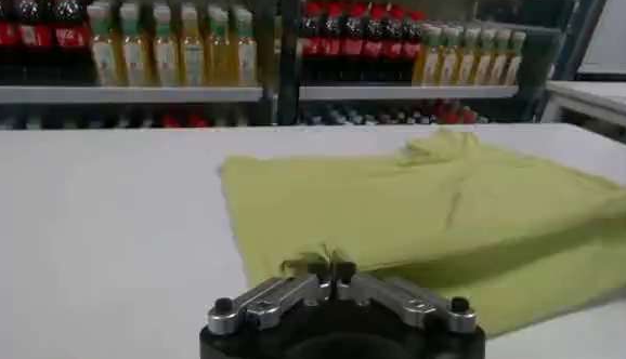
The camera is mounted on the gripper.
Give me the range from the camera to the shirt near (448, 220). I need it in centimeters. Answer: 38.2 cm.
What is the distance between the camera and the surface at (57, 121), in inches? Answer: 41.3 in.
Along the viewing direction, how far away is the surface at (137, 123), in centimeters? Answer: 110.1 cm.
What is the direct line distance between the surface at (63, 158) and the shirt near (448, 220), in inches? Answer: 17.9 in.
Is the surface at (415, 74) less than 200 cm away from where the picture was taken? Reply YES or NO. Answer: YES.
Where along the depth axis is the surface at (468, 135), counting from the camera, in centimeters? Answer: 62.8 cm.
